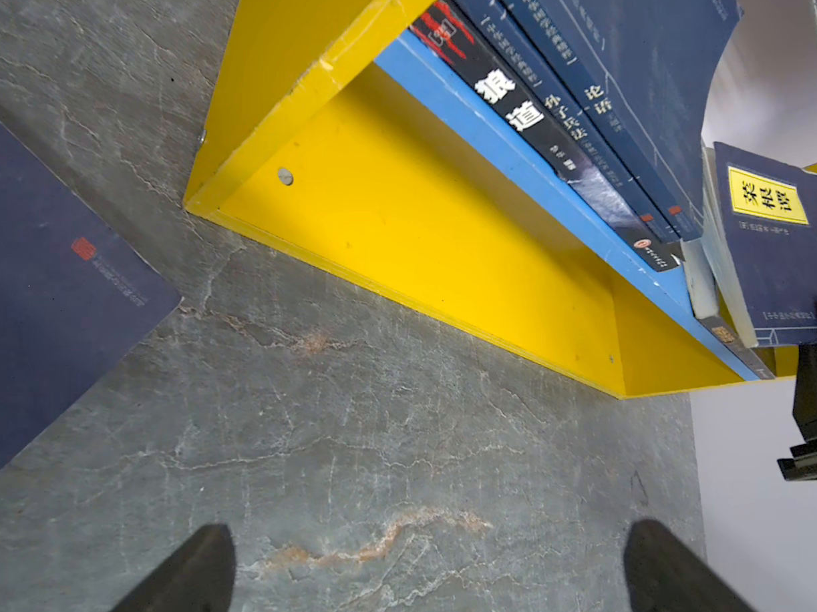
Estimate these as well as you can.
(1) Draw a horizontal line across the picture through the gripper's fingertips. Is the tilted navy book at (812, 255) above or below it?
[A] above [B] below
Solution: [A] above
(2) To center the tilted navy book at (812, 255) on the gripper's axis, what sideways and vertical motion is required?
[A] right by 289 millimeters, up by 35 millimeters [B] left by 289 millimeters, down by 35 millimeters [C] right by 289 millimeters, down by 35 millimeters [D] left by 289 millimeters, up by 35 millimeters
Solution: [C] right by 289 millimeters, down by 35 millimeters
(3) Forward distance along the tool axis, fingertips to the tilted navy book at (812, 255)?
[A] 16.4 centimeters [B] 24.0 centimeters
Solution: [B] 24.0 centimeters
